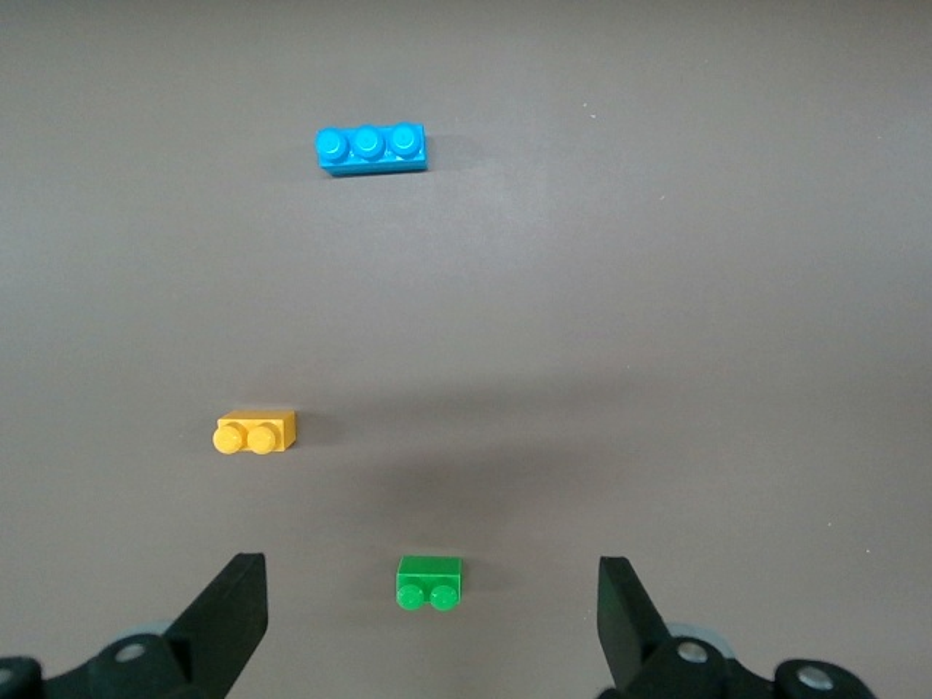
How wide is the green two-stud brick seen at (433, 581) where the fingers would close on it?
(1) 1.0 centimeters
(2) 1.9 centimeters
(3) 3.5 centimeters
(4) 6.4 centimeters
4
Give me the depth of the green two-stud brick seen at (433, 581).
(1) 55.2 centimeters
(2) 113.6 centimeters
1
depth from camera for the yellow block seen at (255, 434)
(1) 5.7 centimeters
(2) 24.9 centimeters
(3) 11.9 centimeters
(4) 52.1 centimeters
4
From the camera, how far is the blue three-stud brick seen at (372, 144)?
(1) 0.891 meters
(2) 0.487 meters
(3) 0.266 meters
2
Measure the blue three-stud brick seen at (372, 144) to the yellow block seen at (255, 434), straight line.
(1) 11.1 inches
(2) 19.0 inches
1
